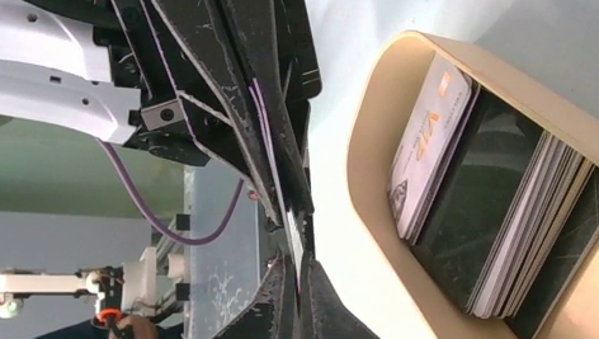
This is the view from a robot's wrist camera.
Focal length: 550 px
- So how far away from us is the spot at pixel (336, 191) in this picture? Reply in plain English.
- Roughly 42.7 cm from the viewpoint.
- So how far away from us is the spot at pixel (243, 337) in this picture? Reply in plain English.
- Roughly 8.7 cm from the viewpoint.
- So how far away from us is the spot at pixel (72, 222) in this picture? Reply in plain English.
- Roughly 220.3 cm from the viewpoint.
- So how far away from us is the spot at pixel (320, 290) in this picture? Reply in plain English.
- Roughly 11.3 cm from the viewpoint.
- So how far away from us is the spot at pixel (541, 51) in this picture? Reply in plain English.
- Roughly 24.2 cm from the viewpoint.
